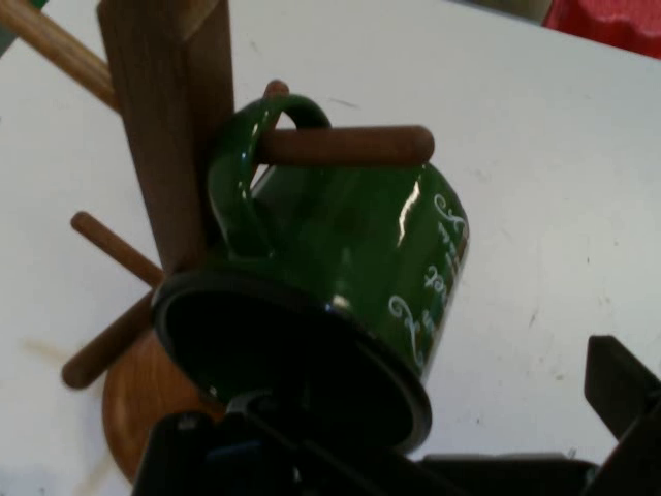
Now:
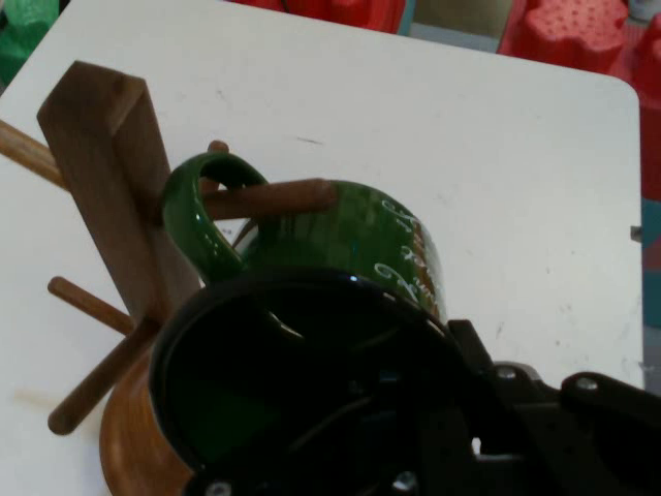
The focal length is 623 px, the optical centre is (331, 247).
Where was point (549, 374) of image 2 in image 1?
[582, 368]
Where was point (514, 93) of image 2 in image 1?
[564, 71]
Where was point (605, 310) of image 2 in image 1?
[645, 306]
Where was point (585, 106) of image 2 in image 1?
[636, 91]
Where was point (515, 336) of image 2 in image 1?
[549, 325]
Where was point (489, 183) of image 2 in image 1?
[531, 163]
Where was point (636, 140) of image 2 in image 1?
out of view
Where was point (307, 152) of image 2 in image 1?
[341, 114]
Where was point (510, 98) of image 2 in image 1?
[559, 76]
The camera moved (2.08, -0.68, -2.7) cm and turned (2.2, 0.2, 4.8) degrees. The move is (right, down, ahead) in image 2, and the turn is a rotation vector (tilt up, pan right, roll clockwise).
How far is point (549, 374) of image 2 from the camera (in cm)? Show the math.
Match in image 1: (582, 368)
Lens distortion: small
Without the rotation = (582, 368) rotated by (-2.2, -0.2, -4.8) degrees = (592, 371)
Disparity in x = 592 - 549 = 43 px
Pixels from centre = 592 - 331 = 261 px
Depth = (focal length × move right - pixels from centre × move ahead) / disparity = (623 × 2.08 - 261 × (-2.7)) / 43 = (1295.84 - (-704.7)) / 43 = 2000.54 / 43 = 46.5 cm
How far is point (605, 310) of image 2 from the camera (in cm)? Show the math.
Match in image 1: (645, 306)
Lens distortion: small
Without the rotation = (645, 306) rotated by (-2.2, -0.2, -4.8) degrees = (648, 304)
Disparity in x = 648 - 605 = 43 px
Pixels from centre = 648 - 331 = 317 px
Depth = (focal length × move right - pixels from centre × move ahead) / disparity = (623 × 2.08 - 317 × (-2.7)) / 43 = (1295.84 - (-855.9)) / 43 = 2151.74 / 43 = 50.0 cm
